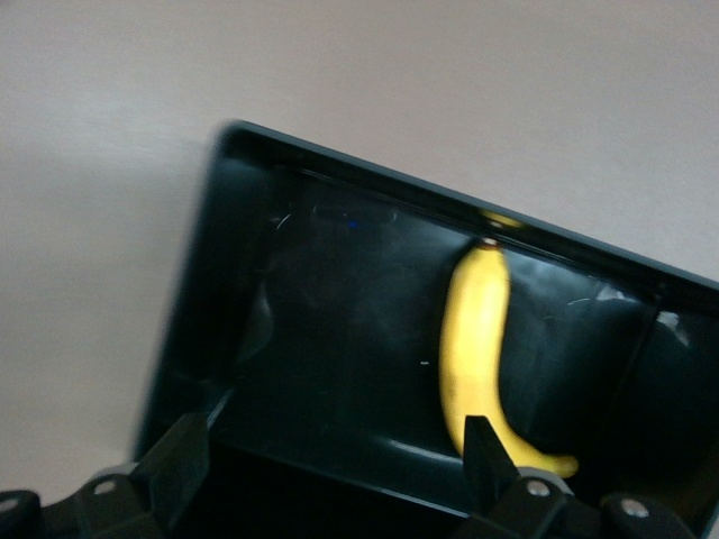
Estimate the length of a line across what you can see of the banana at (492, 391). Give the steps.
True size ~ 14.9 cm
Opposite edges: (452, 277), (519, 466)
Apparent size = sqrt((519 - 452)**2 + (466 - 277)**2) = 201 px
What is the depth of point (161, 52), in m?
0.301
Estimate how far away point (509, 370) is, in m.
0.332
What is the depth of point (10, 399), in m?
0.341
